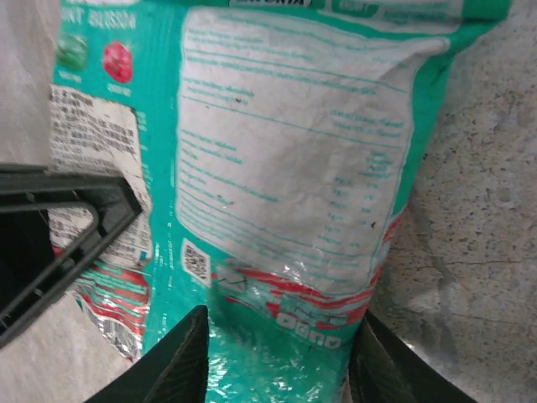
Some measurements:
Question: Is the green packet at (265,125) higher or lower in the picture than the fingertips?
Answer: higher

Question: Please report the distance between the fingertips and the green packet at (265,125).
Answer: around 2.2 inches

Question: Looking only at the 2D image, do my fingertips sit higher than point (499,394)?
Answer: yes

